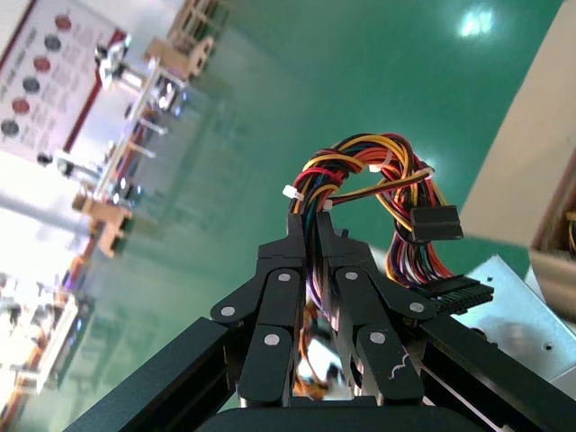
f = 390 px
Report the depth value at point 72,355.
around 4.56 m

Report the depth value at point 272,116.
around 3.29 m

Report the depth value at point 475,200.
around 0.53 m

